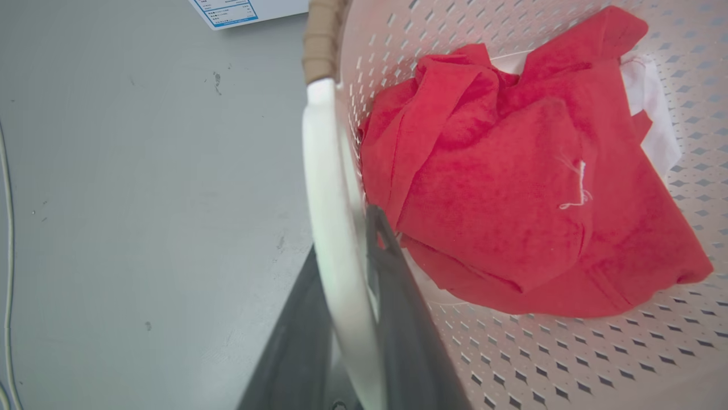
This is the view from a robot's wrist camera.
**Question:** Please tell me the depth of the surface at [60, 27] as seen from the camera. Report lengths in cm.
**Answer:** 47.4cm

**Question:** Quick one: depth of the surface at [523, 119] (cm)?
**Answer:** 20.3cm

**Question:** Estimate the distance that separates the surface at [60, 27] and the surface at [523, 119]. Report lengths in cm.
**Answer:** 77.5cm

